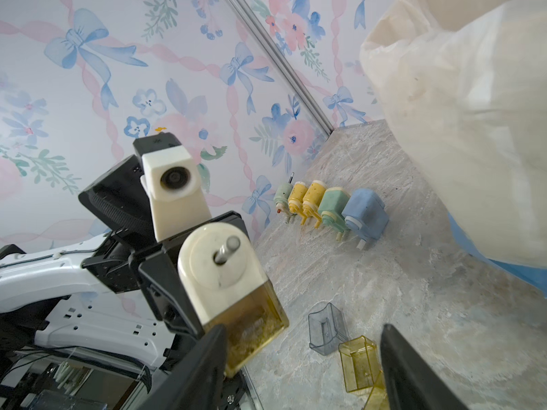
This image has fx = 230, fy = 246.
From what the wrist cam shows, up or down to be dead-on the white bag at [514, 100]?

up

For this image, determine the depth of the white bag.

10.8cm

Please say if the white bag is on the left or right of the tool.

right

